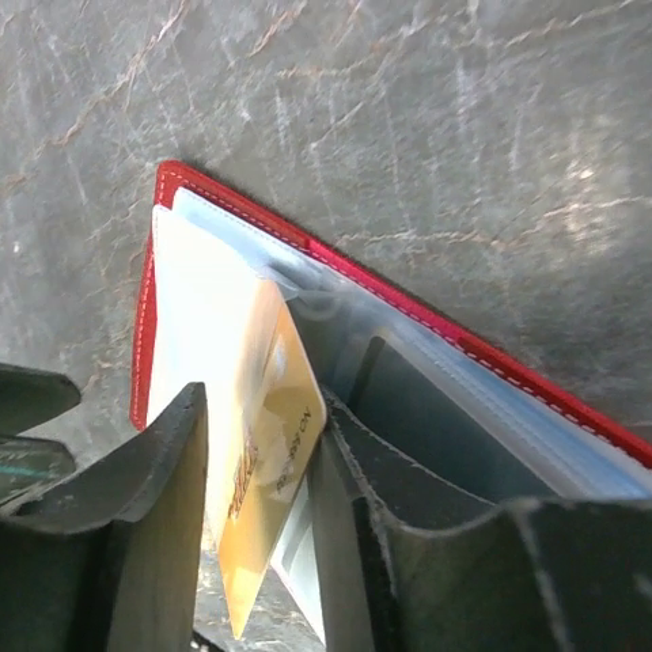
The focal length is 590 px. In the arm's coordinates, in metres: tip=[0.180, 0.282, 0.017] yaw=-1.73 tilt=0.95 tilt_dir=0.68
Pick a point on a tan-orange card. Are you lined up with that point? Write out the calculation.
Tan-orange card: at (284, 408)
Spot straight below the gripper: (256, 393)
Offset right in the picture ≈ 0.017 m
Offset up in the picture ≈ 0.005 m, ignoring height (the point only appears below the landing spot because of the viewpoint)
Picture right, in the arm's axes = (cos(yaw), sin(yaw)) = (cos(-1.73), sin(-1.73)) = (-0.159, -0.987)
Picture up, in the arm's axes = (-sin(yaw), cos(yaw)) = (0.987, -0.159)
Move = offset right × picture right + offset up × picture up = 0.017 × (-0.159, -0.987) + 0.005 × (0.987, -0.159) = (0.002, -0.018) m
Target = tip + move = (0.180, 0.282) + (0.002, -0.018) = (0.182, 0.264) m
Length of the move = √(0.002² + (-0.018)²) = 0.018 m
Lined up (within 0.02 m)? 0.018 < 0.02, so yes
